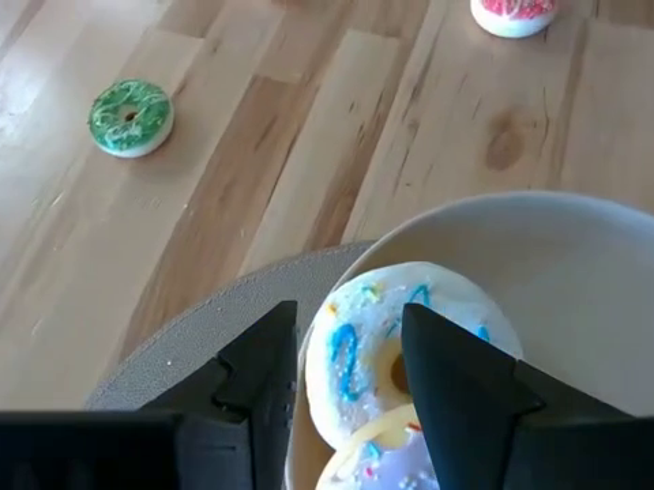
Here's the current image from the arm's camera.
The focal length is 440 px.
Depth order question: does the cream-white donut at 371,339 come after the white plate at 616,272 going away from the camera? Nope.
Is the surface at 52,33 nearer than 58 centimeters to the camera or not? Yep.
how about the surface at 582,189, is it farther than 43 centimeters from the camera Nope.
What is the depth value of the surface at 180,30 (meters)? Approx. 0.292 meters.
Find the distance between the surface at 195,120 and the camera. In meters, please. Approx. 0.263 meters.
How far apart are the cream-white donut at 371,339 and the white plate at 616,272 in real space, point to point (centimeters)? Approx. 11.7 centimeters.
